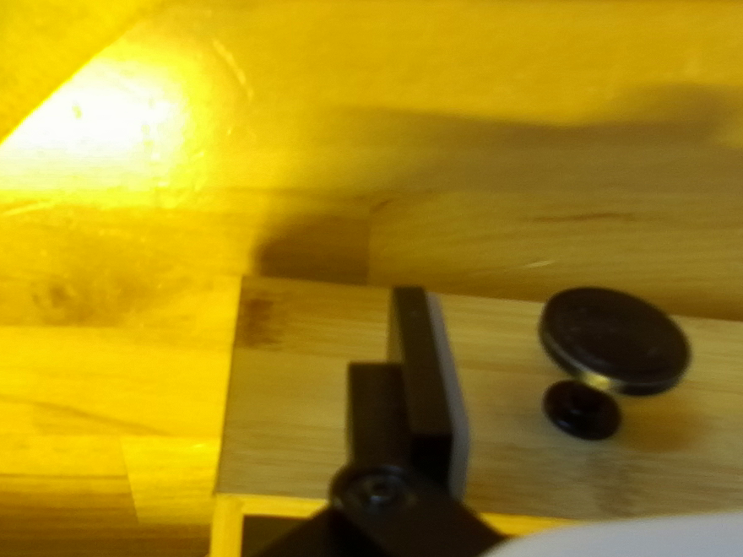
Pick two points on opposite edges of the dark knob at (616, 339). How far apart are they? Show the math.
Real size ≈ 3.0 cm
Edge pixels: (542, 315), (688, 364)
Apparent size = √((688 − 542)² + (364 − 315)²) = 154 px
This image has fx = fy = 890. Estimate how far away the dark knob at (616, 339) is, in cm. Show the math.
Depth = focal length × real size / apparent size = 890 × 3.0 / 154 = 17.3 cm
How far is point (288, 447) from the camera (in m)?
0.17
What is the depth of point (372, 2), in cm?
18.1
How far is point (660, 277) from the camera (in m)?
0.23
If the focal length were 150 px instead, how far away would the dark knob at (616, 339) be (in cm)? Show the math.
Depth = focal length × real size / apparent size = 150 × 3.0 / 154 = 2.9 cm
